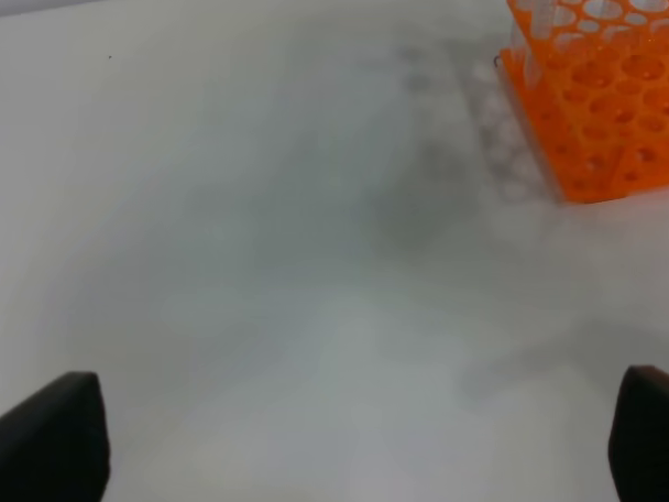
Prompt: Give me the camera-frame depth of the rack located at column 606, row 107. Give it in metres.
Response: The rack located at column 606, row 107 appears at a camera distance of 0.436 metres.

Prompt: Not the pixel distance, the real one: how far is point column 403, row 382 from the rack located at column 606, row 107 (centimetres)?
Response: The straight-line distance between point column 403, row 382 and the rack located at column 606, row 107 is 22.2 centimetres.

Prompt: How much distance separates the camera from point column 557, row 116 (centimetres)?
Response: The estimated depth of point column 557, row 116 from the camera is 46.9 centimetres.

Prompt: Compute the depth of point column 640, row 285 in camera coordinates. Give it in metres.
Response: Seen from the camera, point column 640, row 285 lies at a depth of 0.417 metres.

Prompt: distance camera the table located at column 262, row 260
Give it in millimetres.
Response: The camera sees the table located at column 262, row 260 at a depth of 452 millimetres.

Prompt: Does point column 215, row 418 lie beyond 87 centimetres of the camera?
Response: no

